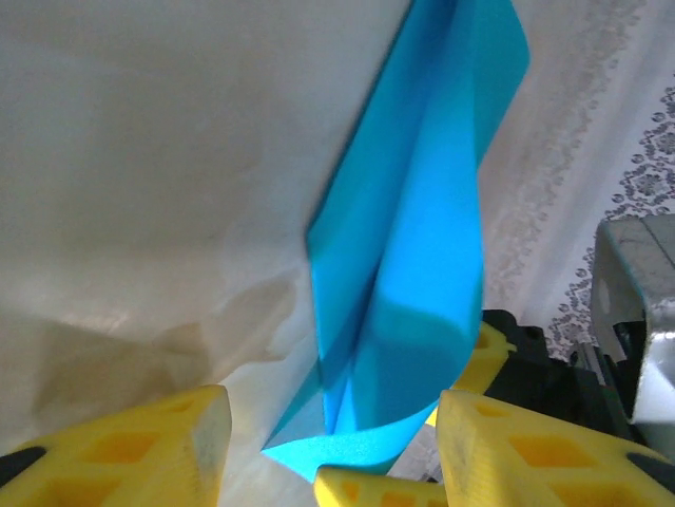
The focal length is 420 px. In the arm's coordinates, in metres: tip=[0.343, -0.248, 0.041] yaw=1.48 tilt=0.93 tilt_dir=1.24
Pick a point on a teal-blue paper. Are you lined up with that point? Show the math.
Teal-blue paper: pixel (394, 232)
Going straight down, the gripper lands at: (253, 353)
Error right in the image ≈ 0.052 m
Error up in the image ≈ 0.014 m
Image right, in the arm's axes = (cos(yaw), sin(yaw)) = (cos(1.48), sin(1.48)) = (0.091, 0.996)
Image up, in the arm's axes = (-sin(yaw), cos(yaw)) = (-0.996, 0.091)
Move = error right × image right + error up × image up = 0.052 × (0.091, 0.996) + 0.014 × (-0.996, 0.091) = (-0.009, 0.053) m
Target = tip + move = (0.343, -0.248) + (-0.009, 0.053) = (0.334, -0.195) m
Distance to move = √((-0.009)² + 0.053²) = 0.054 m
Lined up (within 0.02 m)? 0.054 ≥ 0.02, so no
